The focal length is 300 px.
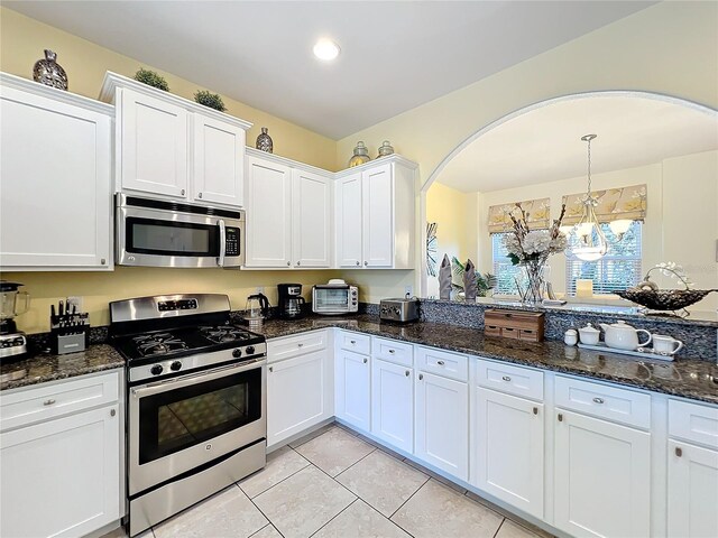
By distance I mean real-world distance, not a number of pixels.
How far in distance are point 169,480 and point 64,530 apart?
0.43 metres

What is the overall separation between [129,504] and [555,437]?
2216 millimetres

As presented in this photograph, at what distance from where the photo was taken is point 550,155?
415cm

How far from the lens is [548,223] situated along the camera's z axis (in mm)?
5449

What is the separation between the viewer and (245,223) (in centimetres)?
237

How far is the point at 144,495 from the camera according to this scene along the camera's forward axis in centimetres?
158

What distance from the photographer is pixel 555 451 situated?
1.50 m

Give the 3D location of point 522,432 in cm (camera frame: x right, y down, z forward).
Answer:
(88, 88, 160)

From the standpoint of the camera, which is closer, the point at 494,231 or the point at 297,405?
the point at 297,405

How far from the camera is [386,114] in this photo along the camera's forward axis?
2.97 metres

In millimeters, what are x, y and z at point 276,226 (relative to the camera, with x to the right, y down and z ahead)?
(-737, -376, 2662)

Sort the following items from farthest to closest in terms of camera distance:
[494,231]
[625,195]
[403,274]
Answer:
1. [494,231]
2. [625,195]
3. [403,274]

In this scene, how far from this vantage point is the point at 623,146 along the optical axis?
3.84 metres

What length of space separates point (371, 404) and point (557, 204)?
16.8 ft

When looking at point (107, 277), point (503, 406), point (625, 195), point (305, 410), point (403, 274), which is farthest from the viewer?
point (625, 195)

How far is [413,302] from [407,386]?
784 millimetres

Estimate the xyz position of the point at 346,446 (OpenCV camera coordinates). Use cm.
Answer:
(-10, 141, 236)

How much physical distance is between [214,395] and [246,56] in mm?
2323

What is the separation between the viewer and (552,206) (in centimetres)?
541

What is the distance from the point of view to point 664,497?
1241 mm

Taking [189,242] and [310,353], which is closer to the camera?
[189,242]

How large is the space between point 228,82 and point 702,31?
3.04m
